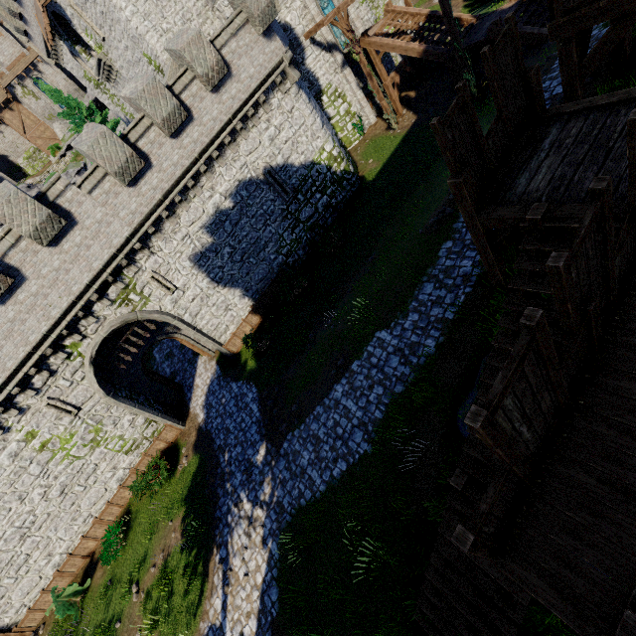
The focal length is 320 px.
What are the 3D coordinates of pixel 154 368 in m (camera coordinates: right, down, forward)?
(-12.92, 3.97, 25.12)

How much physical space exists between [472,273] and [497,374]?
4571mm

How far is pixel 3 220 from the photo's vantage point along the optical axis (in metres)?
11.7

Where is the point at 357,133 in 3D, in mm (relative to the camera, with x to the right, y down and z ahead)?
(3182, -14945, 25781)

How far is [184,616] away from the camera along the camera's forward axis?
11773 millimetres

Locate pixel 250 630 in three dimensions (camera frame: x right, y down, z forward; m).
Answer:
(-2.12, 9.87, 10.05)

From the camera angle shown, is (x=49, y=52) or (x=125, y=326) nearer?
(x=125, y=326)

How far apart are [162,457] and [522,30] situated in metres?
29.4

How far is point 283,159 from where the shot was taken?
18.5 meters

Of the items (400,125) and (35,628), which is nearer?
(35,628)

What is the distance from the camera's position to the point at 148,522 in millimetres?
15977

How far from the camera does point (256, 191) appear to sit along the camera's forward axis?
709 inches

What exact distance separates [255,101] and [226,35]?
2837 mm

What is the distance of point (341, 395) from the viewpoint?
1205 centimetres

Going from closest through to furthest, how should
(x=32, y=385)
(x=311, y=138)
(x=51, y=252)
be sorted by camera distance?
(x=51, y=252) → (x=32, y=385) → (x=311, y=138)

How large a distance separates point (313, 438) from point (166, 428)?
1046 centimetres

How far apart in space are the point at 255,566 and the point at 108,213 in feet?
50.1

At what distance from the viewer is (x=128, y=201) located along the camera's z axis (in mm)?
14258

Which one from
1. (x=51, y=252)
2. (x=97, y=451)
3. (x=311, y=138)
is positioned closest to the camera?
(x=51, y=252)

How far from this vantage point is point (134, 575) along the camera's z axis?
47.6 ft

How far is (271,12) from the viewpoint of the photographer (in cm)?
1536

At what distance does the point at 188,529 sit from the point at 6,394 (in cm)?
965
